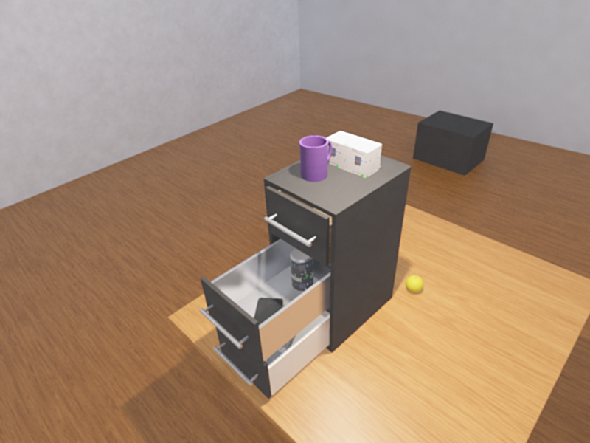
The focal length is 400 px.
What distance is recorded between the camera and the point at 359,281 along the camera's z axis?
1.177 metres

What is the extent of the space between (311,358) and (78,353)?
153.1 cm

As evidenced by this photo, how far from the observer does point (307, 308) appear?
1.068m

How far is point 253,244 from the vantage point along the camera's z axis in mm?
2817

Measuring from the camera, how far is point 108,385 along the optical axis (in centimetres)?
196.6

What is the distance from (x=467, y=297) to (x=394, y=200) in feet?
1.761

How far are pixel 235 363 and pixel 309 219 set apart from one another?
50.4cm

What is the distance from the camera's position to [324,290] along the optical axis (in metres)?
1.096

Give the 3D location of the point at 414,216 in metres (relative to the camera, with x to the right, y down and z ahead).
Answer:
(0.535, -0.022, 1.814)

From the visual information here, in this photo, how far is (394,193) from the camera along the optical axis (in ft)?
3.657

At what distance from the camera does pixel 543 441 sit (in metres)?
1.679

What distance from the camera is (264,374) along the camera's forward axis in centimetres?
105.0

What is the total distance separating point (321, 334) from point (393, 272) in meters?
0.332

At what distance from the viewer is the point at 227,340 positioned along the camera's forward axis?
3.758 ft

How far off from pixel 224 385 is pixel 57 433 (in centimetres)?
74.3

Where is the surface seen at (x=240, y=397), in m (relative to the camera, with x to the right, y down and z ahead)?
(-0.253, 0.822, 1.887)

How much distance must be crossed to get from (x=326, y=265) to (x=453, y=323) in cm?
55.9

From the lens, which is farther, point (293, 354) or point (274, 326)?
point (293, 354)

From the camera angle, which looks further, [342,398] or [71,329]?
[71,329]

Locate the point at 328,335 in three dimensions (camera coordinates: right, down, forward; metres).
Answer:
(0.102, 0.346, 1.224)

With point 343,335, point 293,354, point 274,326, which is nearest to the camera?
point 274,326

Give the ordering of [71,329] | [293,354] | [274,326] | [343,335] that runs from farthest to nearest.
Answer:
[71,329] > [343,335] > [293,354] > [274,326]
